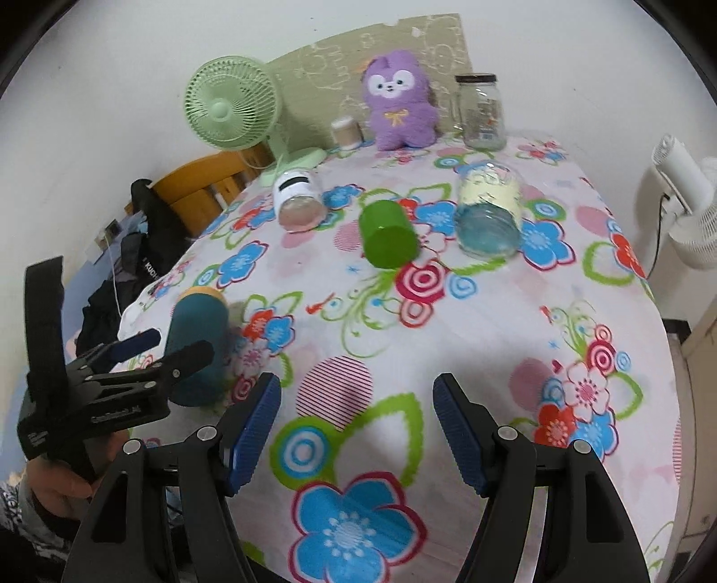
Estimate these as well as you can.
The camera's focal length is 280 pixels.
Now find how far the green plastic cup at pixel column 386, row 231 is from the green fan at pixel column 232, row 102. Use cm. Roughly 42.3 cm.
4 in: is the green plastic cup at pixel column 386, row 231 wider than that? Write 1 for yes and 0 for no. 0
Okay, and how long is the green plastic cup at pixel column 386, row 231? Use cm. Roughly 6.7 cm.
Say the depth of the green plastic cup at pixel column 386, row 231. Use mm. Roughly 229 mm.
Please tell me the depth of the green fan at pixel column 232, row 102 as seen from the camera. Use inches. Roughly 14.3 in.
